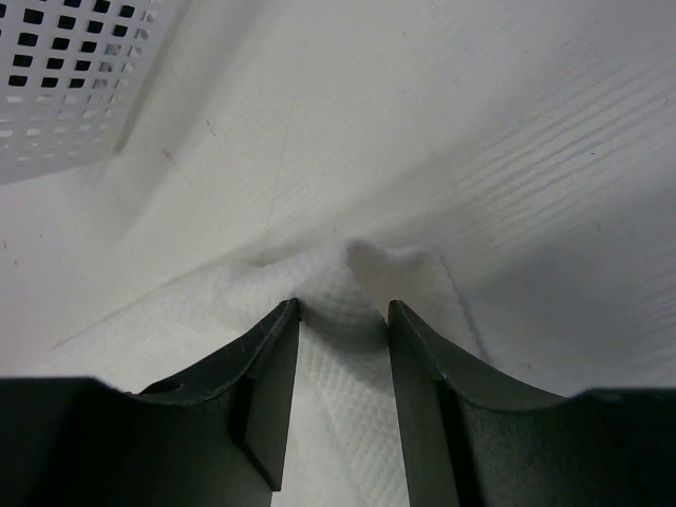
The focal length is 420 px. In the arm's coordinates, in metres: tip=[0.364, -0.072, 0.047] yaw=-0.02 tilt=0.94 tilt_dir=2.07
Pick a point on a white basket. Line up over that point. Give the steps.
White basket: pixel (76, 57)
Where the gripper would land: (342, 310)
Error right in the image ≈ -0.136 m
Error up in the image ≈ 0.108 m
Image right, in the arm's axes = (cos(yaw), sin(yaw)) = (cos(-0.02), sin(-0.02)) = (1.000, -0.020)
Image up, in the arm's axes = (-sin(yaw), cos(yaw)) = (0.020, 1.000)
Move = error right × image right + error up × image up = -0.136 × (1.000, -0.020) + 0.108 × (0.020, 1.000) = (-0.134, 0.111) m
Goal = tip + move = (0.364, -0.072) + (-0.134, 0.111) = (0.230, 0.039) m
Distance to move = √((-0.134)² + 0.111²) = 0.174 m
Lined up before the move (within 0.02 m)? 0.174 ≥ 0.02, so no
